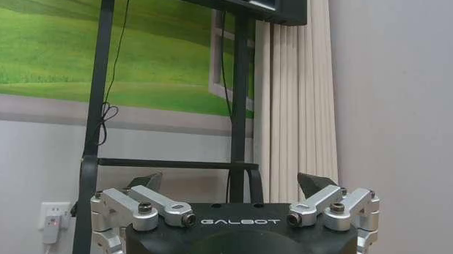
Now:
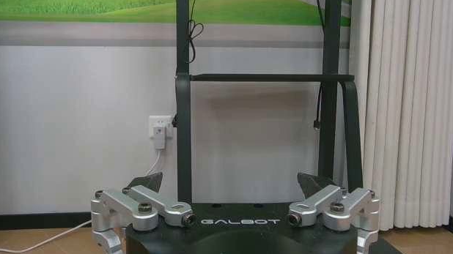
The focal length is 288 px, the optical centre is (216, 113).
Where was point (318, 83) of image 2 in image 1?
[227, 170]
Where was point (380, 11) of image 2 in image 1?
[276, 108]
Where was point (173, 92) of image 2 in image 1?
[76, 176]
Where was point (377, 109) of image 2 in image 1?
[278, 195]
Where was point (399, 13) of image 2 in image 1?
[291, 111]
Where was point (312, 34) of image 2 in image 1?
[221, 123]
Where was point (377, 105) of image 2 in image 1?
[278, 190]
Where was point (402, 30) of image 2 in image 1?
[294, 125]
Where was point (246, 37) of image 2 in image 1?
[160, 122]
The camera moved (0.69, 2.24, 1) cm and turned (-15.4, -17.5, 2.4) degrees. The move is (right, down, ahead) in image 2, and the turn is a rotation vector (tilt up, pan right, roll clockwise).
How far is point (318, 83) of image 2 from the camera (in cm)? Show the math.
Same point in image 1: (227, 170)
Lens distortion: small
Without the rotation = (227, 170) rotated by (15.4, 17.5, -2.4) degrees = (319, 90)
Shift in y = 90 - 83 = 7 px, too small to triangulate
Estimated depth: about 112.2 cm
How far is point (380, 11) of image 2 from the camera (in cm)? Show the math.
Same point in image 1: (276, 108)
Lens distortion: small
Without the rotation = (276, 108) rotated by (15.4, 17.5, -2.4) degrees = (381, 17)
Shift in y = 17 - 11 = 6 px, too small to triangulate
Estimated depth: about 96.6 cm
